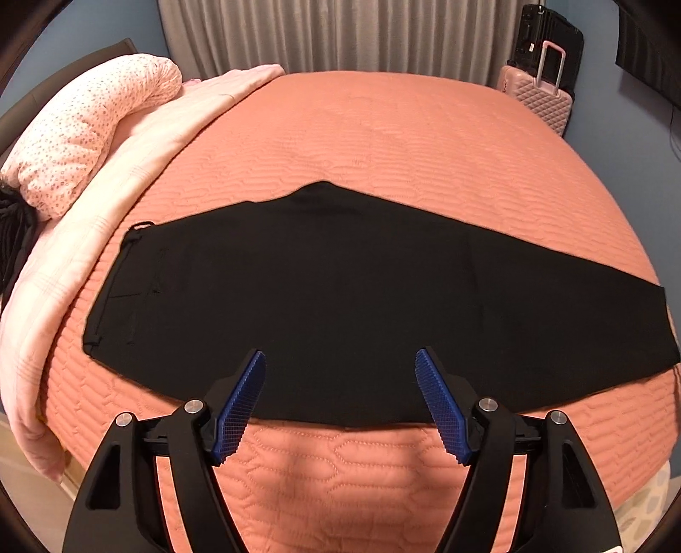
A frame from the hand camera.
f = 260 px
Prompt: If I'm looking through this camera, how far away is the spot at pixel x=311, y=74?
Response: 88 cm

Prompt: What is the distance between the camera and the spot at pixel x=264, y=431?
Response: 19 cm

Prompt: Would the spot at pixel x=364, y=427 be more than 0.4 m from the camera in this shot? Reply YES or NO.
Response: NO

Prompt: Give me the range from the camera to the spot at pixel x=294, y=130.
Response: 48 cm

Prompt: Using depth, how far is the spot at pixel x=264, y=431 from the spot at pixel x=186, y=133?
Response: 65 cm

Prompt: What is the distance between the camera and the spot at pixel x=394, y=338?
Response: 21 cm

